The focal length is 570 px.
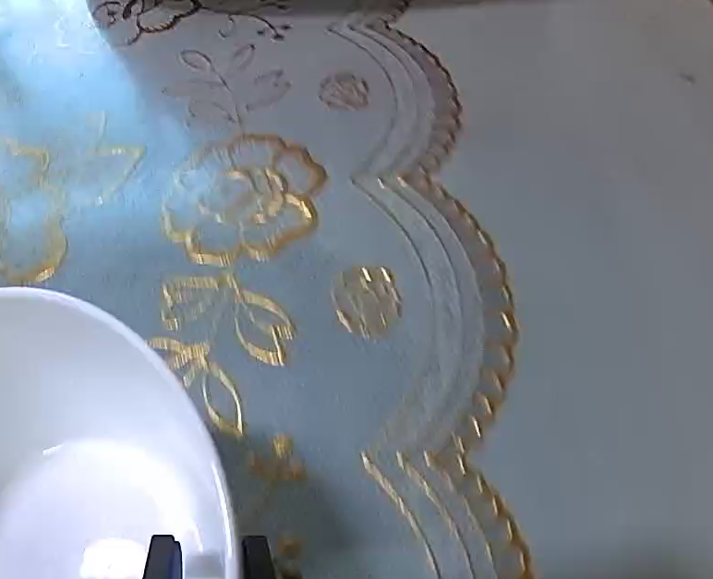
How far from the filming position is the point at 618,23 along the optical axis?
0.797ft

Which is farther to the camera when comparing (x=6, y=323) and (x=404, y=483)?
(x=404, y=483)

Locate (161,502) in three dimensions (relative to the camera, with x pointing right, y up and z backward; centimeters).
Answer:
(-4.4, -4.9, -11.8)

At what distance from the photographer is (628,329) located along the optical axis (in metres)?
0.159

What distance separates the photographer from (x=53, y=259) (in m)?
0.178

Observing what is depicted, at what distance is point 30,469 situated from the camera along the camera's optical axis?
11.8 cm

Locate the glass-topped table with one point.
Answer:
[634,357]

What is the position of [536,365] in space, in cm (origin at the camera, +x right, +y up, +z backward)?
(5.1, -1.9, -15.4)

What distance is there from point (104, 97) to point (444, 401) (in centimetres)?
18.8

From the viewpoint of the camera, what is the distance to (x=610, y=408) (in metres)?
0.147

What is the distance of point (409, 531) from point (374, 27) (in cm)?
20.4

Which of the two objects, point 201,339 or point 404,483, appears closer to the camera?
point 404,483

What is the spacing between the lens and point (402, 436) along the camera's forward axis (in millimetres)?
144

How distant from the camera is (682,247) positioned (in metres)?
0.175

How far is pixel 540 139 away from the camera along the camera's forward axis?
7.79 inches

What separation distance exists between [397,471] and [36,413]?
3.58 inches

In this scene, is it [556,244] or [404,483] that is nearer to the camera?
[404,483]

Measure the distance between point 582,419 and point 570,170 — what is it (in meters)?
0.090
